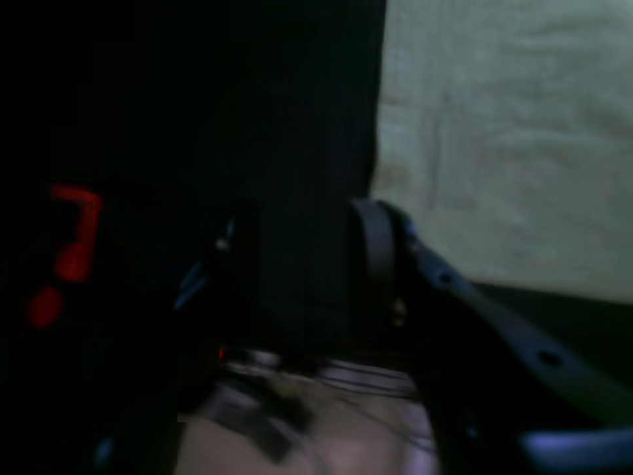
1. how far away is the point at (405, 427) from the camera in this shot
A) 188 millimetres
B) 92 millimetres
A)
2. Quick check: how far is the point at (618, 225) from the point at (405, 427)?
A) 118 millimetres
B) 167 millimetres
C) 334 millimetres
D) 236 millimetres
B)
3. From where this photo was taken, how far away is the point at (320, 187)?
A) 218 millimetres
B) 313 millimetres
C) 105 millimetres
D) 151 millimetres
A)
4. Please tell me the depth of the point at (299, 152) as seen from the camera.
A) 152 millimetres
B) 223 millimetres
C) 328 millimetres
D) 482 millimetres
B)
